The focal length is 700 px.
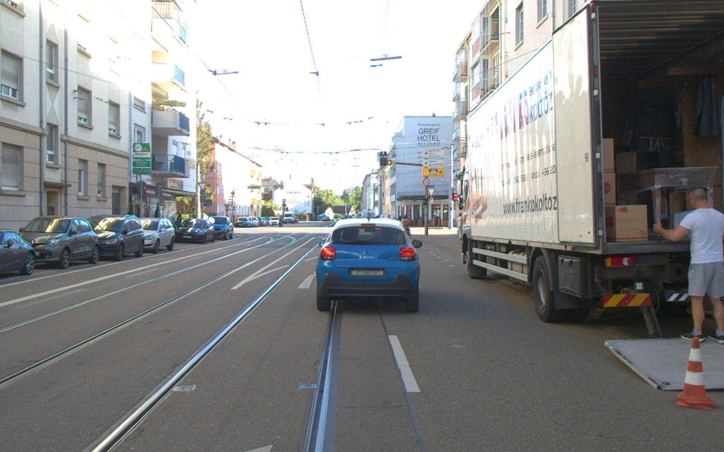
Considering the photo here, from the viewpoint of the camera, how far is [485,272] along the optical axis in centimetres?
1750

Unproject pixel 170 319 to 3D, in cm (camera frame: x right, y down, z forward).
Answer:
(-292, 136, 1078)

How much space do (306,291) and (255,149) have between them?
32.7m

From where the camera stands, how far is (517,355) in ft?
26.9

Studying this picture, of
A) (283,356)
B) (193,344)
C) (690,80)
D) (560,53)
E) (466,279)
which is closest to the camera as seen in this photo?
(283,356)

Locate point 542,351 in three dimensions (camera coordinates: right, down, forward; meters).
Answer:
(2.20, 1.46, 8.50)

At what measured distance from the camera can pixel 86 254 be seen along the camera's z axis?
23.3 metres

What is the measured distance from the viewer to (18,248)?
737 inches

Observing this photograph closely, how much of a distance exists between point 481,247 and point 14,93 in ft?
65.1

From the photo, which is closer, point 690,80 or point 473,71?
point 690,80

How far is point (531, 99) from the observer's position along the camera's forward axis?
1109 cm

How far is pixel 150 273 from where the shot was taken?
19.6 metres

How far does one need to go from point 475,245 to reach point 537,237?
6609mm

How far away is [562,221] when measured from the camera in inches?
365

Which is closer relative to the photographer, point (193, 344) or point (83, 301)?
point (193, 344)

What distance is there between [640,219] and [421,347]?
4365 millimetres

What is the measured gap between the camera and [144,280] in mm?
17365

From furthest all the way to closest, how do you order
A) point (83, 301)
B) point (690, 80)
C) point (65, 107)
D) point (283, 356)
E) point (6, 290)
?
1. point (65, 107)
2. point (6, 290)
3. point (83, 301)
4. point (690, 80)
5. point (283, 356)

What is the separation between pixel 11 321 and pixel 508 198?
8.60 metres

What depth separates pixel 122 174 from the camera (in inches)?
1521

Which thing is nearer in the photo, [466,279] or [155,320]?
[155,320]

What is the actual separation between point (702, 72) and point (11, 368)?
923 cm

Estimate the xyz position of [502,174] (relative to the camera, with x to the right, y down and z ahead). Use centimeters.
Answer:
(273, -95, 1348)
